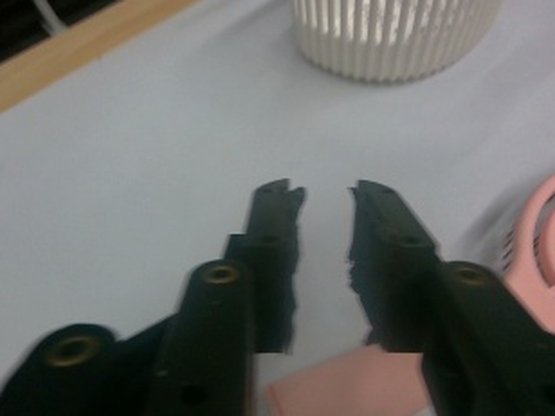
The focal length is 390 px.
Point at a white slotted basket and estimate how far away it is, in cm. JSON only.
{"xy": [382, 33], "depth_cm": 21.1}
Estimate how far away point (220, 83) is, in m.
0.260
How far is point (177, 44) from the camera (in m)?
0.289
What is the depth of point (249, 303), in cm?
6.6
